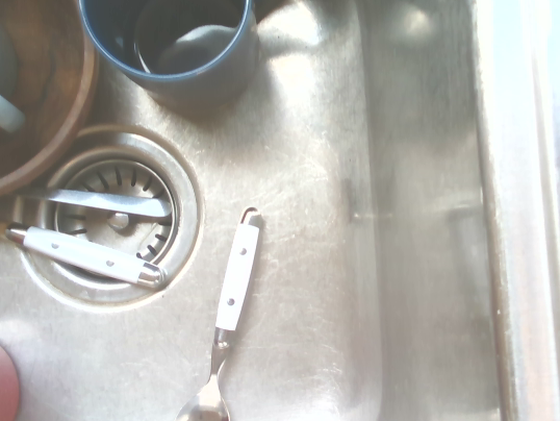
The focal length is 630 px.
**Question:** What's the depth of the surface at (325, 53) in this frame?
**Answer:** ~410 mm

**Question:** Checking: how far is the surface at (138, 14) from my camera right now?
**Answer:** ~393 mm

**Question:** How far is the surface at (116, 11) beyond the surface at (524, 318) as seen from the camera?
**Answer:** ~165 mm

**Question:** Next: depth of the surface at (185, 346) minus depth of the surface at (174, 81).
**Answer:** ~76 mm

**Question:** So how far away from us is the surface at (199, 280) in this picture?
**Answer:** ~404 mm

